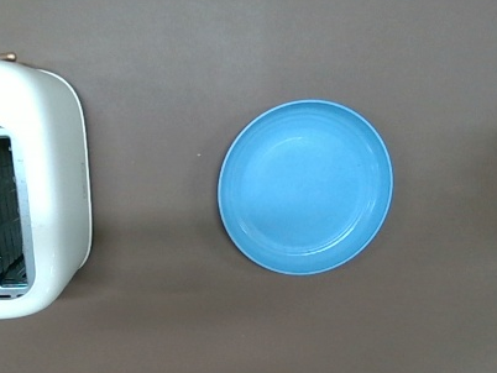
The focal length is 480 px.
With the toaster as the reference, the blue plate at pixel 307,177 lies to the right in the picture.
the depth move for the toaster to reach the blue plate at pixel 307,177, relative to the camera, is farther
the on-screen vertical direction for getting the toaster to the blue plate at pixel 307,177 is down
